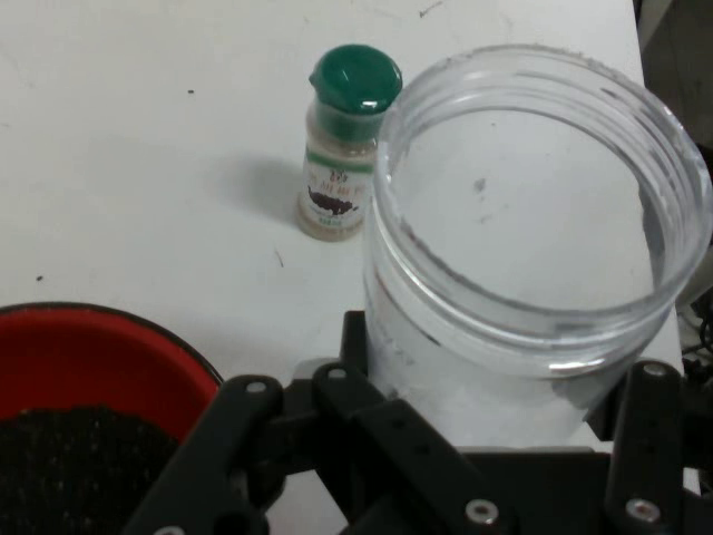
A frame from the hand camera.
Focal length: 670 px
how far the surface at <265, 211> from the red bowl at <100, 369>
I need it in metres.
Just about 0.125 metres.
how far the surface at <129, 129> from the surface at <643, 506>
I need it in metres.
Just about 0.341 metres.
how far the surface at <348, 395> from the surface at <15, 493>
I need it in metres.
Just about 0.187 metres.
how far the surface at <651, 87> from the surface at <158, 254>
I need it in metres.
Just about 1.122 metres.
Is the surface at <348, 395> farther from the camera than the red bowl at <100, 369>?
no
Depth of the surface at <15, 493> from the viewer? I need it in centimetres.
The surface at <15, 493> sits about 25.6 centimetres away.
